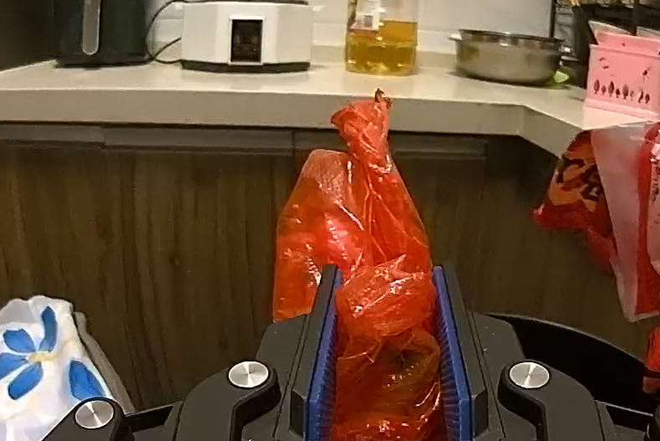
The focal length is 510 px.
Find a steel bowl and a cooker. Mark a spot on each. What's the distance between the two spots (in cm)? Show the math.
Steel bowl: at (509, 53), depth ≈ 108.0 cm
Cooker: at (245, 37), depth ≈ 89.1 cm
Difference across the image ≈ 52.6 cm
Depth difference = 108.0 - 89.1 = 18.9 cm
Total distance = sqrt(difference across the image^2 + depth difference^2) = sqrt(52.6^2 + 18.9^2) = 55.9 cm
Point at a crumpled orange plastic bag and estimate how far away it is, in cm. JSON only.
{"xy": [368, 240], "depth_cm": 12.9}
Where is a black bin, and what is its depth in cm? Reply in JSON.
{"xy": [561, 341], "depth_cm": 30.4}
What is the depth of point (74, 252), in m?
0.701
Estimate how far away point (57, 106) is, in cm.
63.0
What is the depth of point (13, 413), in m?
0.255
